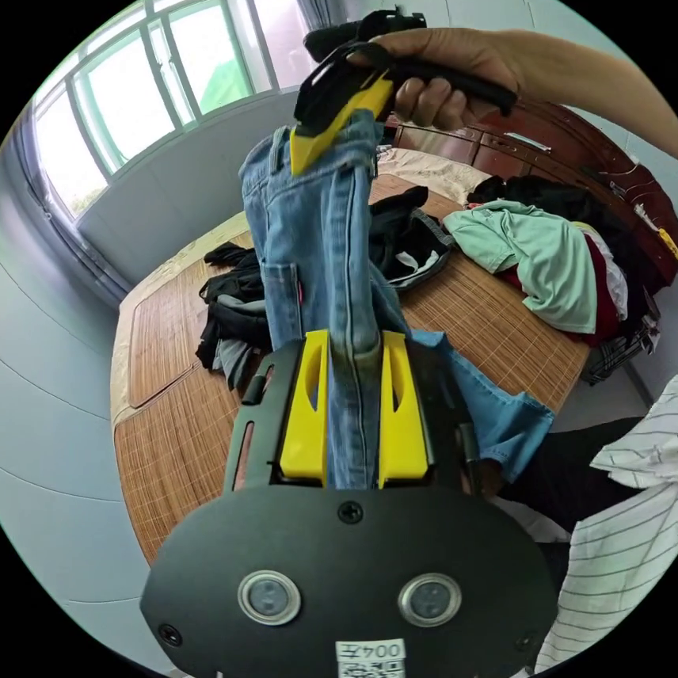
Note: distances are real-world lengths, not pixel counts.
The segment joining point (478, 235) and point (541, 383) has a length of 809 millimetres.
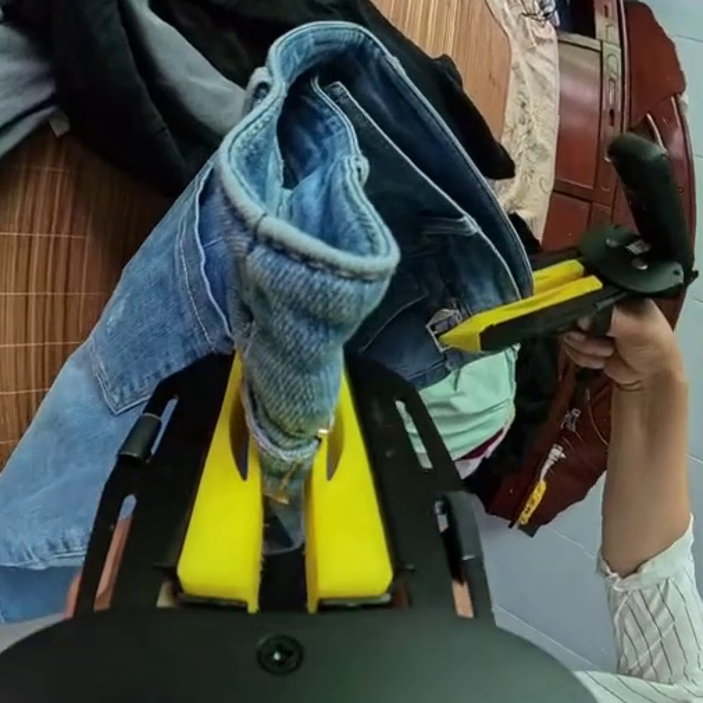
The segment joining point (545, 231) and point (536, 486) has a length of 1535 millimetres.
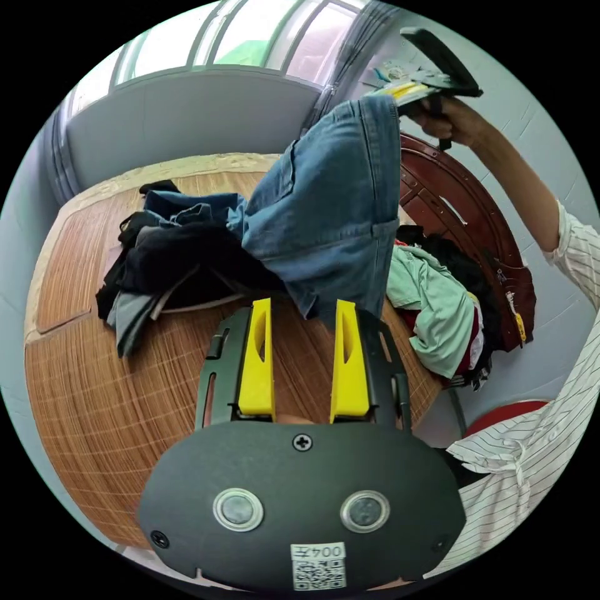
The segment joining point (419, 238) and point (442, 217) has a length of 598 millimetres.
